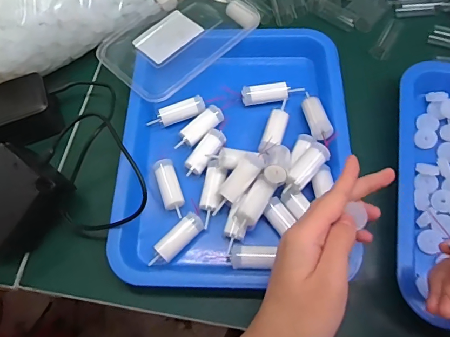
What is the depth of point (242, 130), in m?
0.38
